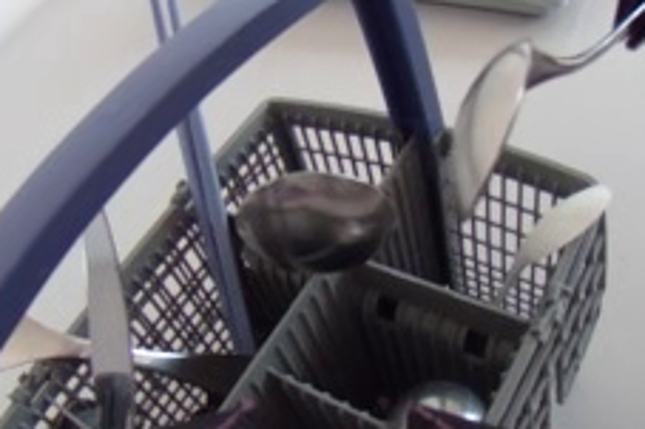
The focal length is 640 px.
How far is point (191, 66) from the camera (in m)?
0.131
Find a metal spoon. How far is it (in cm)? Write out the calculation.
Location: (313, 223)
Endpoints: (306, 268), (325, 173)
Span in the image = √((325 - 306)² + (268 - 173)²) = 97 px
Actual span ≈ 2.6 cm
Depth = focal length × actual span / span in the image = 640 × 2.6 / 97 = 17.2 cm
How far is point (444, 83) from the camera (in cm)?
44.2
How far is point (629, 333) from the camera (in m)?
0.297
